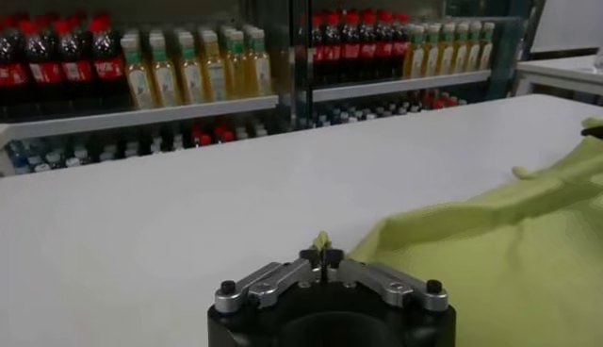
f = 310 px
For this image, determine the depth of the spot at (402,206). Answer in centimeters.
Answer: 36.4 centimeters
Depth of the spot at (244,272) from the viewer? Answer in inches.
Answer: 10.7 inches
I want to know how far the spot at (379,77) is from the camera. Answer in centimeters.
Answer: 119.1 centimeters
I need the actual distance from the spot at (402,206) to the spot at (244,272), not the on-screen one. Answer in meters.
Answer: 0.199 meters
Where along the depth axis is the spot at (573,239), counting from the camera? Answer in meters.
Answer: 0.311 meters
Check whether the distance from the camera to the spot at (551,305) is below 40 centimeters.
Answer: Yes
